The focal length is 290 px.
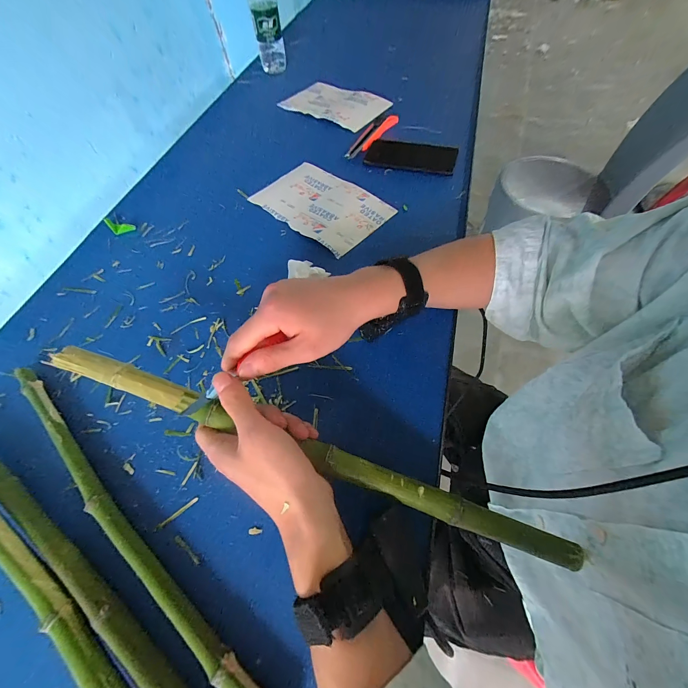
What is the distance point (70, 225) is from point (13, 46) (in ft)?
1.847

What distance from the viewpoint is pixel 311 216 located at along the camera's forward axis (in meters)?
0.487

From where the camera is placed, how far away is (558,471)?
0.314 metres

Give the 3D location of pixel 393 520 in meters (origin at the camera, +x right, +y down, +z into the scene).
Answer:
(0.041, 0.147, 0.246)

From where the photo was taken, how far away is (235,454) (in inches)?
9.01

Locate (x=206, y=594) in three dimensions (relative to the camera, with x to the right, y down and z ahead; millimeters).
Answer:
(-118, 216, 253)

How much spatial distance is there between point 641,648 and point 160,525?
394mm

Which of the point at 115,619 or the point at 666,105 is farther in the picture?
the point at 666,105

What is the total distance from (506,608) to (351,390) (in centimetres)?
39.9

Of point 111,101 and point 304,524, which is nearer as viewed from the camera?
point 304,524

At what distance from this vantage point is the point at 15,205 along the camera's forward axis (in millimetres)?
1042

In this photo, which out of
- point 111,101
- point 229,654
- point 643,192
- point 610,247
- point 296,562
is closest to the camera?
point 296,562

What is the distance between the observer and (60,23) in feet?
3.502

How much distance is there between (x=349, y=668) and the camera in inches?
6.98

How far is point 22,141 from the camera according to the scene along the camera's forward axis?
3.427ft

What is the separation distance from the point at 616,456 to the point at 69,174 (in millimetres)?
1767

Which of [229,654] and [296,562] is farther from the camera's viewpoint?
[229,654]

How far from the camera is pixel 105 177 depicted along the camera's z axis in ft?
4.117

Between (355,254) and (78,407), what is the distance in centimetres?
40.8

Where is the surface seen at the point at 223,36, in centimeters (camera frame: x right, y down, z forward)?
(-69.2, -175.9, 168.4)

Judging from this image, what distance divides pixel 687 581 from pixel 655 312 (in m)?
0.186

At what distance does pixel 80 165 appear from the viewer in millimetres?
1187

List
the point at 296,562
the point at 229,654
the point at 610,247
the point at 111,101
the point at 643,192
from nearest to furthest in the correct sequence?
the point at 296,562
the point at 229,654
the point at 610,247
the point at 643,192
the point at 111,101
